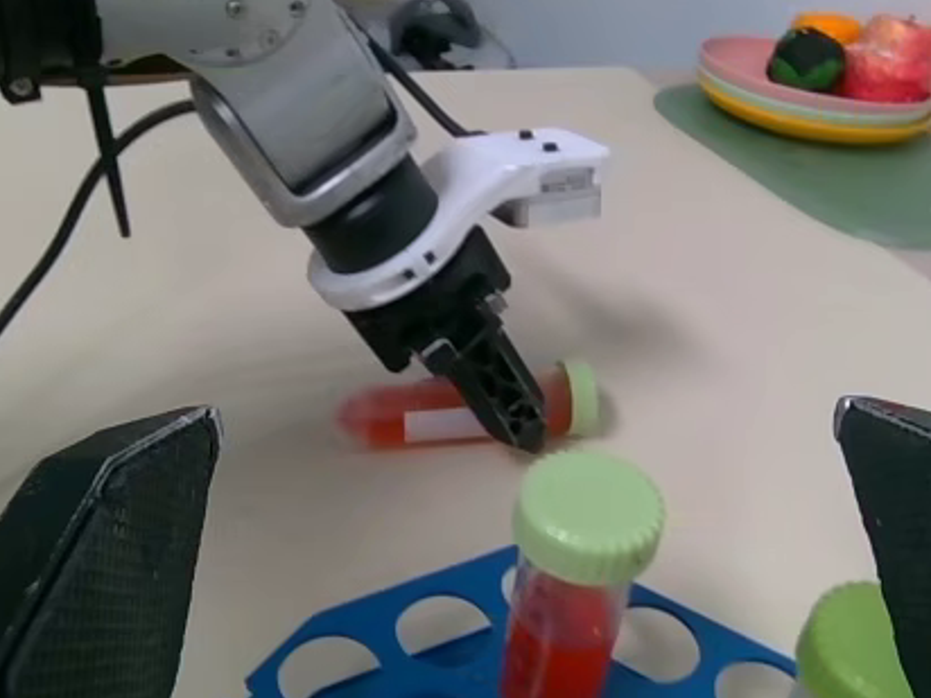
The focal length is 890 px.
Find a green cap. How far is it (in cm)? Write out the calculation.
Position in the image: (588, 518)
Endpoints: (520, 496), (658, 541)
Size in the image = sqrt((658 - 520)^2 + (541 - 496)^2) = 145 px
True size ≈ 3.0 cm
Distance = focal length * true size / size in the image = 890 * 3.0 / 145 = 18.4 cm
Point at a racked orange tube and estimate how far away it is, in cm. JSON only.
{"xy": [419, 414], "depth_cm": 36.1}
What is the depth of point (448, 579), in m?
0.254
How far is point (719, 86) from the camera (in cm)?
72.6
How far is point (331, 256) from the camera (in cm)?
31.8
